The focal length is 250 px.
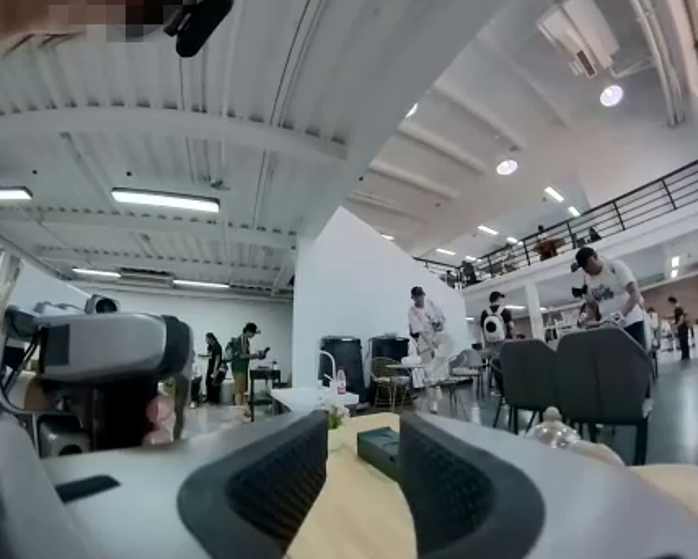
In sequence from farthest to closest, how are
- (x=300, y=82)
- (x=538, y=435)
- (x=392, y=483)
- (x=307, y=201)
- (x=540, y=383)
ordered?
1. (x=307, y=201)
2. (x=300, y=82)
3. (x=540, y=383)
4. (x=392, y=483)
5. (x=538, y=435)

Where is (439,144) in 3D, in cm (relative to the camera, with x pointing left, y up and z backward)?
(-216.4, 330.5, -537.8)

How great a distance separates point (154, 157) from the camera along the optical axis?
79.99 inches

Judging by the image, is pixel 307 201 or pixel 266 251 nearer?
pixel 307 201

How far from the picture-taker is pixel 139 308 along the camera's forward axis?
4457mm

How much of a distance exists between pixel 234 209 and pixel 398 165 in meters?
4.763

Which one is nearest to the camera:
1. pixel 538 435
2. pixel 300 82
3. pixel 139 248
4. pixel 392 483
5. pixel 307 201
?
pixel 538 435

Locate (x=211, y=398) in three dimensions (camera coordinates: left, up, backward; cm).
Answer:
(290.5, -245.9, -446.2)

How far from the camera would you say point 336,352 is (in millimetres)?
3323

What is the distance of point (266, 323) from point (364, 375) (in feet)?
9.773

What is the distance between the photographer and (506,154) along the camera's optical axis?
5.477m

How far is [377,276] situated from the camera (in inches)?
173.49

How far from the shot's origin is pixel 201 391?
4.642 metres

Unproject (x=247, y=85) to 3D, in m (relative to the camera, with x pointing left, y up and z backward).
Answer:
(0.774, 1.472, -1.536)

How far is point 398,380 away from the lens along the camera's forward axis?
8.668 feet

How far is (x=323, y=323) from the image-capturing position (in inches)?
136.55

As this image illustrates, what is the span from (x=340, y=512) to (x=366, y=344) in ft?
11.212

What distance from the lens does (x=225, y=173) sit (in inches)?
96.20

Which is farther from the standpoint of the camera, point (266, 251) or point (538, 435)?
point (266, 251)

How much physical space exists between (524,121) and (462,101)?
5.461 feet

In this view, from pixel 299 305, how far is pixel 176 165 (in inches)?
88.22

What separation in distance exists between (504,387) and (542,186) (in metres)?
6.469

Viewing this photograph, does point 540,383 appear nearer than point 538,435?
No
